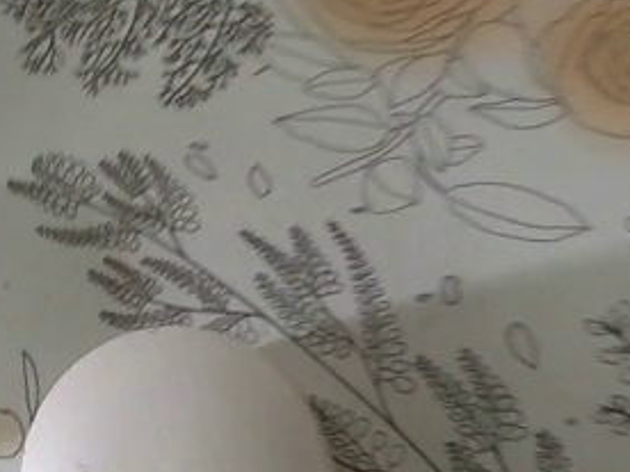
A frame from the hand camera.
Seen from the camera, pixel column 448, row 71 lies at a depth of 0.150 m.
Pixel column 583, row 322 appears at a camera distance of 0.136 m.
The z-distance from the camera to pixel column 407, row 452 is 0.131 m.
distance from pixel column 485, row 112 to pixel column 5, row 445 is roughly 0.092 m
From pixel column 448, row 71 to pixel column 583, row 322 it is 0.045 m.
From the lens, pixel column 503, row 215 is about 0.142 m away.
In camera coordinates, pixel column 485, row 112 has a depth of 0.147 m.
